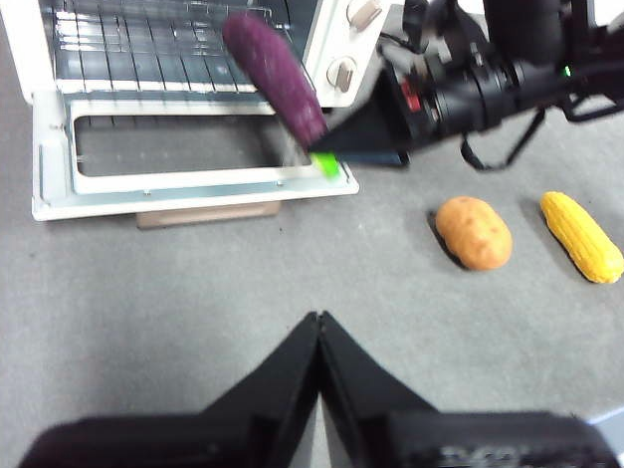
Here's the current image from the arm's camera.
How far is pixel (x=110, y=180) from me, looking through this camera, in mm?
393 mm
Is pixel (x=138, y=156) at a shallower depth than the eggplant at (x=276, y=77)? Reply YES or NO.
NO
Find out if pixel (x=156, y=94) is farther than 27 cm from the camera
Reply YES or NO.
YES
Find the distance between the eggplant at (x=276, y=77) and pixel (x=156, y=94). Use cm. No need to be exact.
18 cm
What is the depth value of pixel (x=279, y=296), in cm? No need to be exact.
42 cm
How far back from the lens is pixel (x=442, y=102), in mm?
320 mm
